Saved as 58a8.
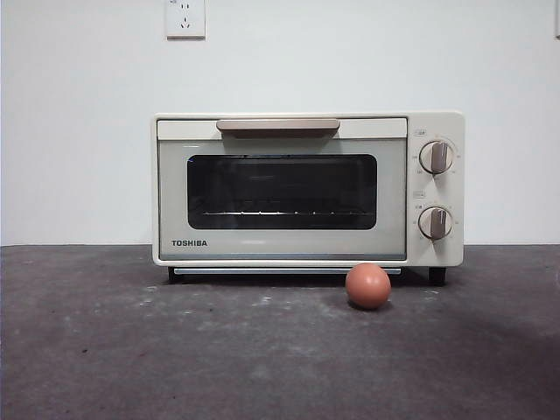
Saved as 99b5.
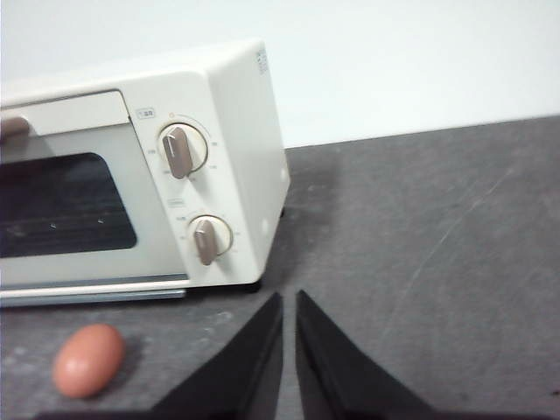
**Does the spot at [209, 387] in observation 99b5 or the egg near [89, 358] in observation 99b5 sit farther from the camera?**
The farther one is the egg near [89, 358] in observation 99b5.

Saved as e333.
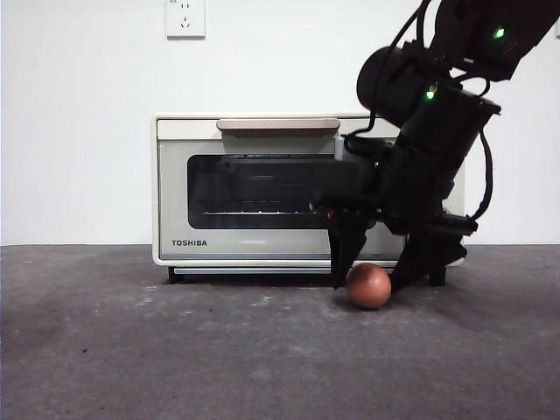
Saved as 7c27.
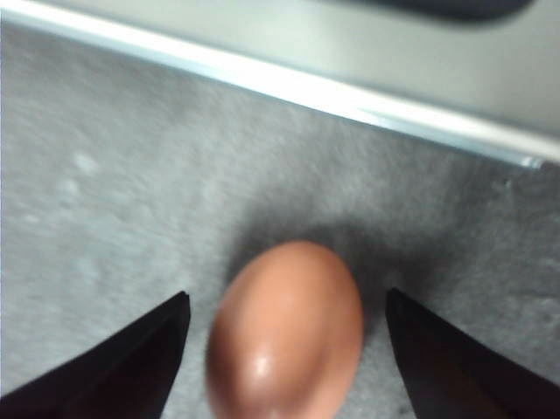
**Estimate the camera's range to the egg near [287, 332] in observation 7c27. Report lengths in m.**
The depth is 0.10 m.

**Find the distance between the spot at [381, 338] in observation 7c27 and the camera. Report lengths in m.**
0.13 m or so.

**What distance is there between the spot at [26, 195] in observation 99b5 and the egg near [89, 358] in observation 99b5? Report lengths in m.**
roughly 0.15 m

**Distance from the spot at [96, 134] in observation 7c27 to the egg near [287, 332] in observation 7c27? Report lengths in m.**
Roughly 0.11 m in a straight line.

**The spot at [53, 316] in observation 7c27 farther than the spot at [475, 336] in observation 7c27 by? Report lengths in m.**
The spot at [53, 316] in observation 7c27 is farther by 0.02 m.

